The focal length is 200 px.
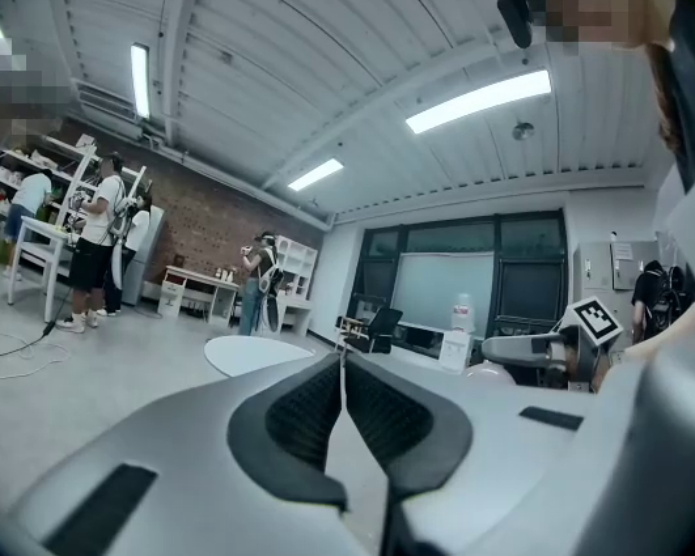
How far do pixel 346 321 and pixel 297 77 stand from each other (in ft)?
11.325

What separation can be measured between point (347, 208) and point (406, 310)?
2.527 m

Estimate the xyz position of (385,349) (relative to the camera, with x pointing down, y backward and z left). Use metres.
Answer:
(0.985, -2.625, -0.516)

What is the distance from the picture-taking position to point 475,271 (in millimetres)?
2689

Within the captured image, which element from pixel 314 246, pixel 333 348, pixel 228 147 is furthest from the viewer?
pixel 314 246

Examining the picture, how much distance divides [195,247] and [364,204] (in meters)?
3.404

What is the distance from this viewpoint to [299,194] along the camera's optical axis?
13.011ft

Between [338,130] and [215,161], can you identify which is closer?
[338,130]

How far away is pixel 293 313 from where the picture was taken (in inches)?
177.80

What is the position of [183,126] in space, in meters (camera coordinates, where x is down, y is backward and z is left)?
(-2.383, -2.056, 2.629)

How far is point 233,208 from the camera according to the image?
11.274 ft

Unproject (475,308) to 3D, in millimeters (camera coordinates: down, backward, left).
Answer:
(458, -2581, -1838)

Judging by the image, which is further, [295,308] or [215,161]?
[295,308]

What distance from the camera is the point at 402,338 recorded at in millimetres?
3304

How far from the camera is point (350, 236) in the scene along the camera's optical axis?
4344 mm

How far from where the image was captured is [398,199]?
11.271ft

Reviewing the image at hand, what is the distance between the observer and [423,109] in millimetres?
1262

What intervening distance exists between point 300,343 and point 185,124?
4.233 metres

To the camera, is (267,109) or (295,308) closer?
(267,109)

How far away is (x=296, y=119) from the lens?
196.3 cm

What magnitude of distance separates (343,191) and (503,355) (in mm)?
3824

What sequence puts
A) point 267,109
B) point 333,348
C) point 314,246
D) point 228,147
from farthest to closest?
point 314,246 > point 333,348 > point 228,147 > point 267,109

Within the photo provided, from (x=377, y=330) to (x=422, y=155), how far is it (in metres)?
2.489
